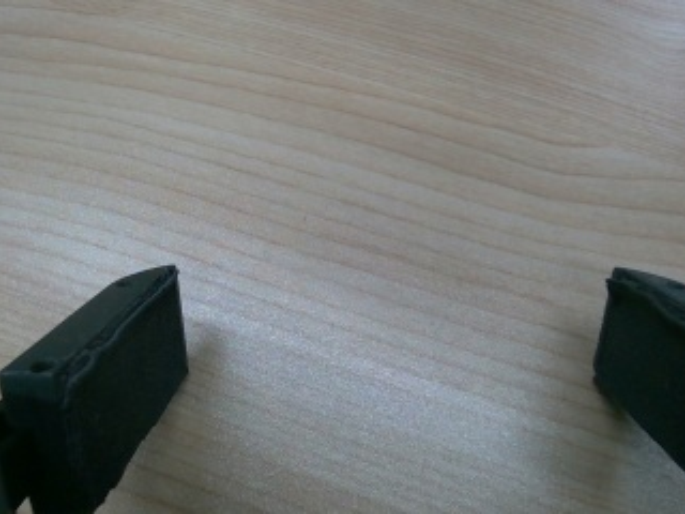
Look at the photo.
Taking depth into account, the surface at (262, 459) and the surface at (632, 352) are 7 cm apart.
The estimated depth of the surface at (195, 343) from the camera is 11 cm.
Of the surface at (26, 39) and the surface at (262, 459), the one with the larger depth is the surface at (26, 39).
